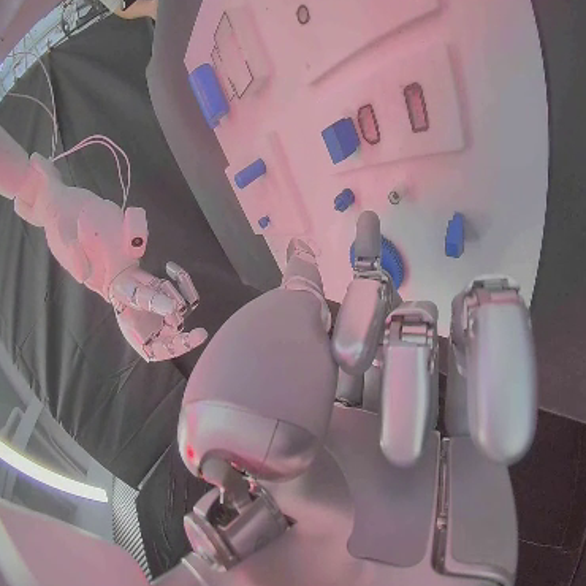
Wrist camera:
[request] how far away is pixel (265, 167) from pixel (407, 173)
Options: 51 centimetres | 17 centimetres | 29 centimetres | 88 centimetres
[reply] 17 centimetres
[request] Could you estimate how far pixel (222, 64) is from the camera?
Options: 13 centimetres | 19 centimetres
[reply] 19 centimetres
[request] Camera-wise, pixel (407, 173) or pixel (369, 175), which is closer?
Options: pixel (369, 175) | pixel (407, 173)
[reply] pixel (407, 173)
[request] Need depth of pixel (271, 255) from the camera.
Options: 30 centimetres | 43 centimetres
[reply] 43 centimetres
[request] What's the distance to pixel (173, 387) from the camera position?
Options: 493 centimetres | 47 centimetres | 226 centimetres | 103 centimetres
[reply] 103 centimetres
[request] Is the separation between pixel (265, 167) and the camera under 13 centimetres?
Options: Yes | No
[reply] No
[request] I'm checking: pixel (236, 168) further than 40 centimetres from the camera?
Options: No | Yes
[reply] No
